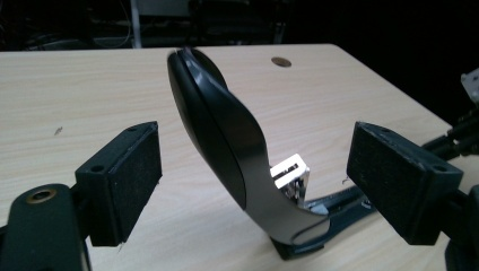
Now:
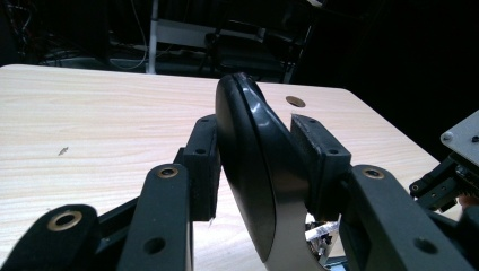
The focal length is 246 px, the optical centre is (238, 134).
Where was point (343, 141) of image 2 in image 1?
[329, 96]
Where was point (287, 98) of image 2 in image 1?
[273, 60]
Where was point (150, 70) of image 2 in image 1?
[137, 46]
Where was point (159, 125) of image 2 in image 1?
[147, 98]
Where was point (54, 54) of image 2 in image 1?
[36, 40]
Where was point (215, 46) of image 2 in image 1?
[199, 14]
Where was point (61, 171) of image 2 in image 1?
[59, 149]
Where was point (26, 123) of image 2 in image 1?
[18, 109]
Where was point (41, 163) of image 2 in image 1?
[39, 143]
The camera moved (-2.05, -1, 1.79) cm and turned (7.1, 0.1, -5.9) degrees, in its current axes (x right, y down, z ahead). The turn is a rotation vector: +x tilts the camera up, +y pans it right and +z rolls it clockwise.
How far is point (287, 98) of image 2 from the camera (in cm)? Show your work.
Same point in image 1: (273, 60)
Lens distortion: small
Corrected for the turn = (273, 60) rotated by (-7.1, -0.1, 5.9) degrees = (277, 96)
Shift in x = 277 - 287 = -10 px
Pixels from centre = 277 - 238 = 39 px
Depth = (focal length · move right - pixels from centre · move ahead) / shift = (246 · (-2.05) - 39 · 1.79) / (-10) = (-504.3 - 69.81) / (-10) = -574.11 / (-10) = 57.4 cm
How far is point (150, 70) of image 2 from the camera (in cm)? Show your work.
Same point in image 1: (137, 46)
Lens distortion: small
Corrected for the turn = (137, 46) rotated by (-7.1, -0.1, 5.9) degrees = (148, 70)
Shift in x = 148 - 150 = -2 px, too small to triangulate
Estimated depth ≈ 166.2 cm
